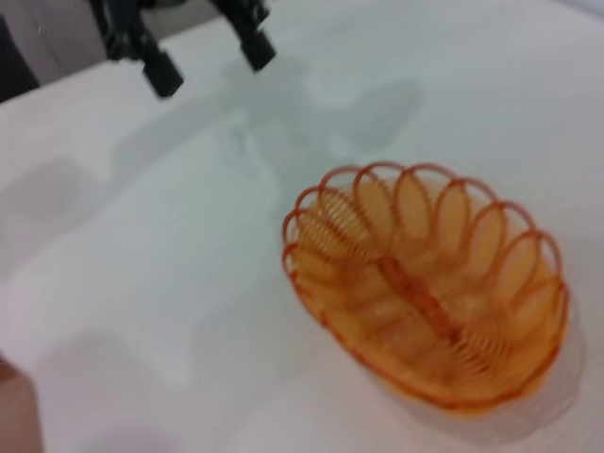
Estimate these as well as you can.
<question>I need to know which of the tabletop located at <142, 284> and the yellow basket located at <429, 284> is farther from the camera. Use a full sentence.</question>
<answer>Of the tabletop located at <142, 284> and the yellow basket located at <429, 284>, the more distant from the viewpoint is the tabletop.</answer>
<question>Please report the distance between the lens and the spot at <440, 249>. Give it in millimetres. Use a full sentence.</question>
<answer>The spot at <440, 249> appears at a camera distance of 362 mm.</answer>
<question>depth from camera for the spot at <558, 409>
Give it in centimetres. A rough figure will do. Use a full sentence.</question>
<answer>From where the picture was taken, the spot at <558, 409> is about 31 cm away.</answer>
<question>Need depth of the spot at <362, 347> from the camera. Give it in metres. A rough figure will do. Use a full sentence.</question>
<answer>From the lens, the spot at <362, 347> is about 0.29 m away.</answer>
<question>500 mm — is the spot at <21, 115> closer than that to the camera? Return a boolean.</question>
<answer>False</answer>
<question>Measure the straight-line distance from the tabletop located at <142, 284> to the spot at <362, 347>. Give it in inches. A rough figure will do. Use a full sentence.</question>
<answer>The spot at <362, 347> lies at a distance from the tabletop located at <142, 284> of about 8 in.</answer>
